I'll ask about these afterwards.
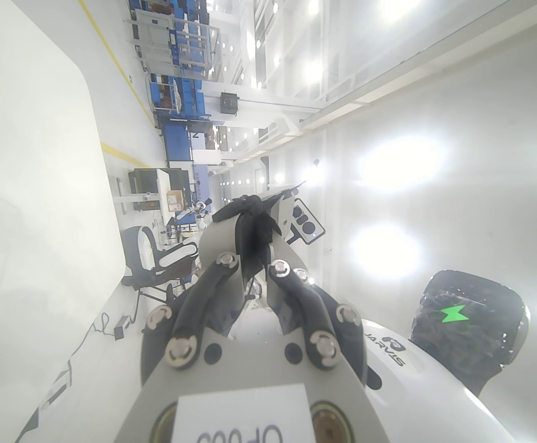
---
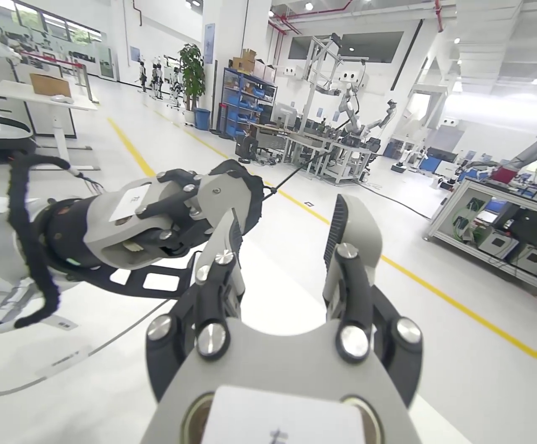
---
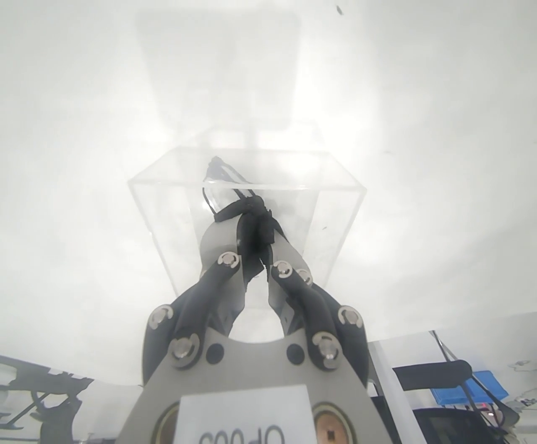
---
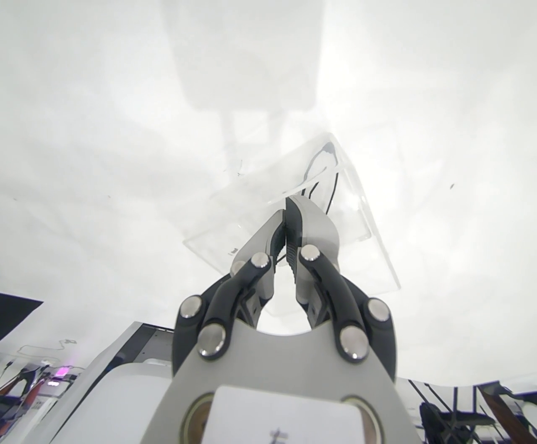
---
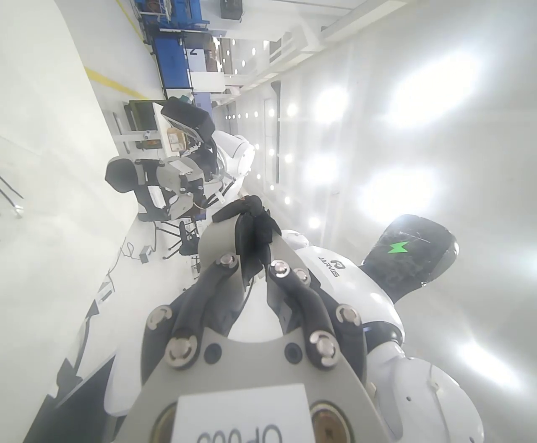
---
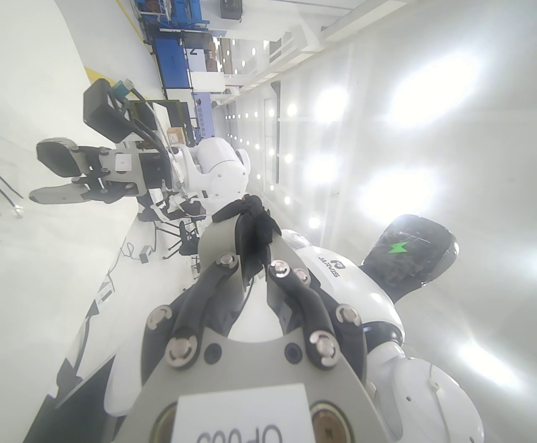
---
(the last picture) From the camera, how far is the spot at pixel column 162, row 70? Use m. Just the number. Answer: 5.5
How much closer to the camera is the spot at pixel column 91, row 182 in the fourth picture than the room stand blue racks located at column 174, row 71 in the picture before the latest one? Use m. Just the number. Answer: 5.5
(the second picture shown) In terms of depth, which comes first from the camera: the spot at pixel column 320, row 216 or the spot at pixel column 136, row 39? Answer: spot at pixel column 320, row 216
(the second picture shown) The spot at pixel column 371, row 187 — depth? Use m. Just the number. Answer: 4.6
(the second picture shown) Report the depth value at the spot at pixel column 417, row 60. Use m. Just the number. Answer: 6.0
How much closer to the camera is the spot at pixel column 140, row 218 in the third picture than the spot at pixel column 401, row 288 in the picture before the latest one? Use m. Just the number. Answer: 0.4
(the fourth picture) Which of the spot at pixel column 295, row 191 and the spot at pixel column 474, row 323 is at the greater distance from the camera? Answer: spot at pixel column 474, row 323
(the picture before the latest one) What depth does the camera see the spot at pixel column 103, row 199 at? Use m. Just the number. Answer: 0.5
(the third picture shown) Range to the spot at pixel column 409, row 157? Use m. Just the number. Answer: 0.1
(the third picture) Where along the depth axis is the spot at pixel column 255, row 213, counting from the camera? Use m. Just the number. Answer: 0.1
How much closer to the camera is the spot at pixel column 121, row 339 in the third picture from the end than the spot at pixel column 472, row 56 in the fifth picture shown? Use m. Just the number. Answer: 3.1
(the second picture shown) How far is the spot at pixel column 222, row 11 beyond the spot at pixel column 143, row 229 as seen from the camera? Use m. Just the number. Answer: 4.3
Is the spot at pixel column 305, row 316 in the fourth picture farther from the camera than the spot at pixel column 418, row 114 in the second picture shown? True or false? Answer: false
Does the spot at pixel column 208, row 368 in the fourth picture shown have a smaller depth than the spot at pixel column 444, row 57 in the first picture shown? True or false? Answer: true
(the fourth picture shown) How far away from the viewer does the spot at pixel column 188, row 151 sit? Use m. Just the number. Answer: 0.1
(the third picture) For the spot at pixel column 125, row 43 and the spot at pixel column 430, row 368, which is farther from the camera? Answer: spot at pixel column 430, row 368
